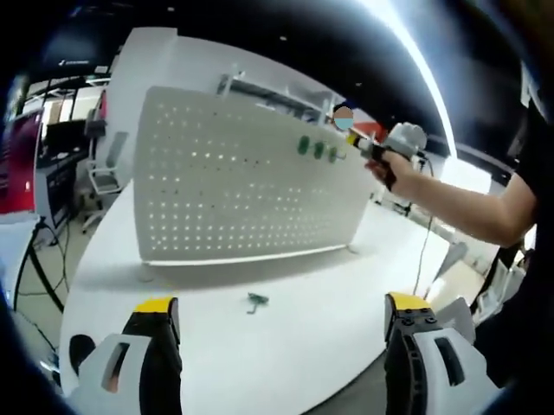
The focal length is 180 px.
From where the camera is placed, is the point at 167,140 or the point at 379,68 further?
the point at 379,68

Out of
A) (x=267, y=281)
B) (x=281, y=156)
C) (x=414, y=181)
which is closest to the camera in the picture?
(x=414, y=181)

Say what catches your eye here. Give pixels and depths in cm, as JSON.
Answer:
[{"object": "white table", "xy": [329, 286], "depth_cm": 44.3}, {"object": "upright pegboard", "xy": [242, 186], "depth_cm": 37.4}, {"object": "small green hook", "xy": [256, 301], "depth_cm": 34.6}]

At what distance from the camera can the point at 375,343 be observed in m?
0.275

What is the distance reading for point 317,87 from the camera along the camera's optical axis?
2.903 meters

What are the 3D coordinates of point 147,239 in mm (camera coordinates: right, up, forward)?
(-275, -57, 308)

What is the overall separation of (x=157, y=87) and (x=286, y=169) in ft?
1.053

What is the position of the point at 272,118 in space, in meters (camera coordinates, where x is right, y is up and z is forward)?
(-0.016, 0.188, 0.340)

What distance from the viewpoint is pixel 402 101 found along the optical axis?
259.9 centimetres

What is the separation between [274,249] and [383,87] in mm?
3643

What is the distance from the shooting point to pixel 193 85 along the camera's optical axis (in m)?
1.965

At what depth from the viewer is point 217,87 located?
215.9cm

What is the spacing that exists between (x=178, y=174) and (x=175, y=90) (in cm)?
15.6

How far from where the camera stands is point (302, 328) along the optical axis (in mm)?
304

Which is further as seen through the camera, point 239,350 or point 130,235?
point 130,235

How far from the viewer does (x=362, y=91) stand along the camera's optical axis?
2827 mm

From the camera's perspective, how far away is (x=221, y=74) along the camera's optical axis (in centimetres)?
208.3

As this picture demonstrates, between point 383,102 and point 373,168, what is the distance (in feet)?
12.882
